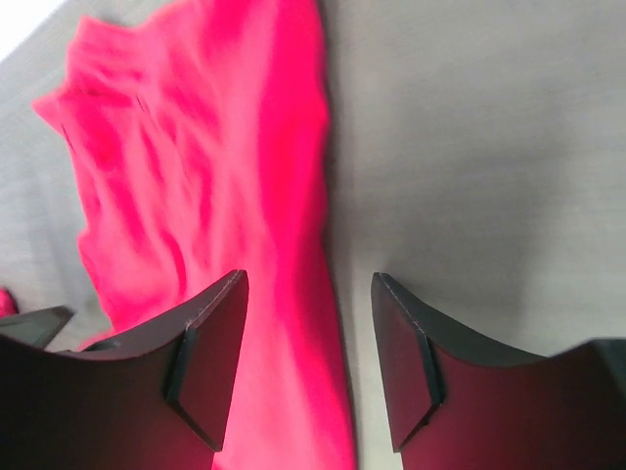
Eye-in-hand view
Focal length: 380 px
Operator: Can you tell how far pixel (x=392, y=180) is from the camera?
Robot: From where the picture was taken, pixel (x=392, y=180) is about 5.5 in away.
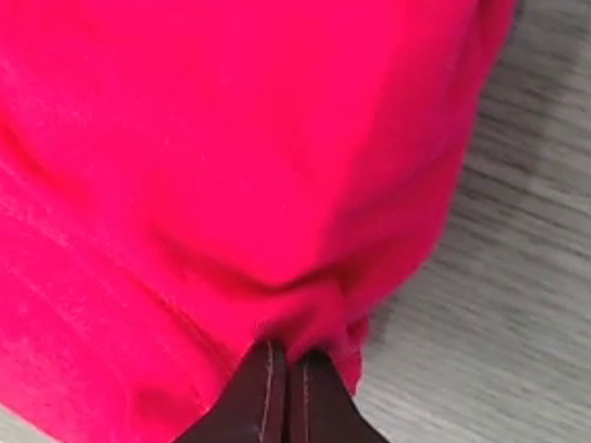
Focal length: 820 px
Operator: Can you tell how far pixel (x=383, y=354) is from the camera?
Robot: From where the picture was taken, pixel (x=383, y=354) is about 6.5 in away.
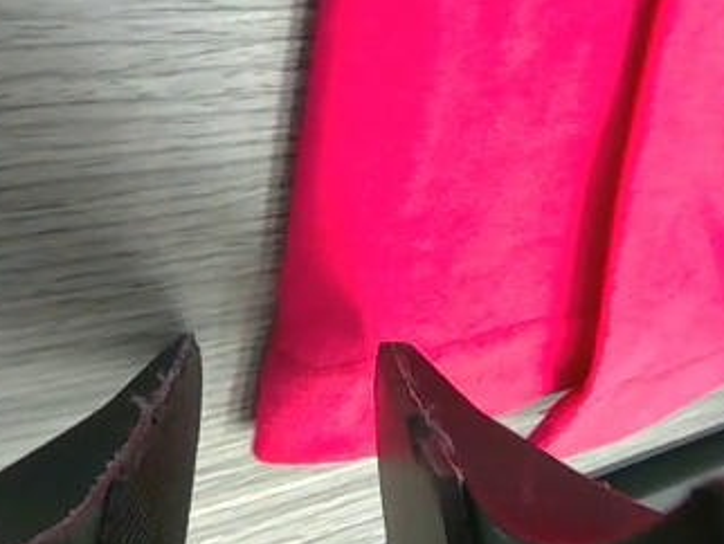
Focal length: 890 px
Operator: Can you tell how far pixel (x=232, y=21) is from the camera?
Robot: From where the picture was taken, pixel (x=232, y=21) is about 4.9 in away.
